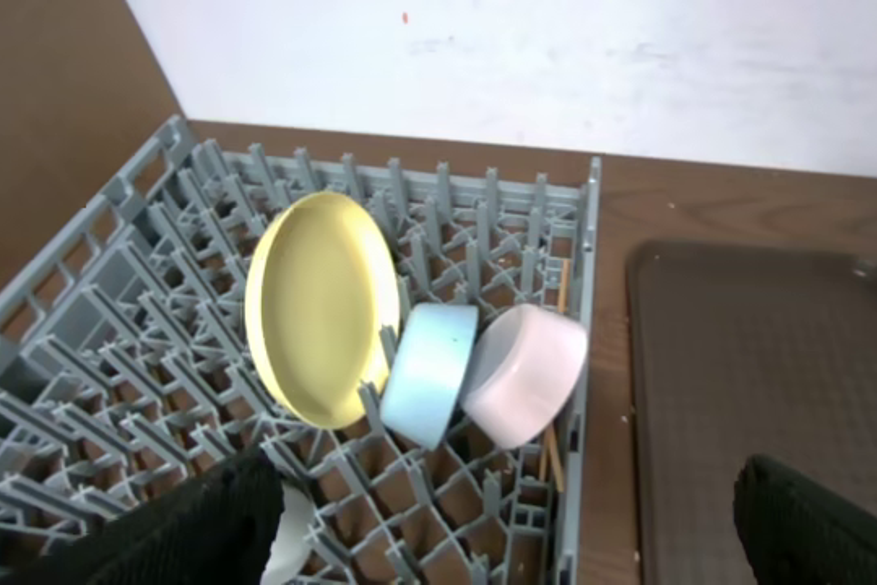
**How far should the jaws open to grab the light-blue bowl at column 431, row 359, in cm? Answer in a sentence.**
The span of the light-blue bowl at column 431, row 359 from edge to edge is 5.0 cm.

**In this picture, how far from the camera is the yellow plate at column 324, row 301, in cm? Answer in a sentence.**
Measured from the camera, the yellow plate at column 324, row 301 is 42.8 cm away.

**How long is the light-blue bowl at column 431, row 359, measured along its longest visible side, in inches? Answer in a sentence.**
Measured end to end, the light-blue bowl at column 431, row 359 is approximately 3.9 in.

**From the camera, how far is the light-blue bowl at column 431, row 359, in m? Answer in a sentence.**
Seen from the camera, the light-blue bowl at column 431, row 359 lies at a depth of 0.368 m.

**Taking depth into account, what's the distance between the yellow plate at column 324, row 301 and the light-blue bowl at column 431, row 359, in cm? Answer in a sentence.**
The distance separating the yellow plate at column 324, row 301 and the light-blue bowl at column 431, row 359 is roughly 12.0 cm.

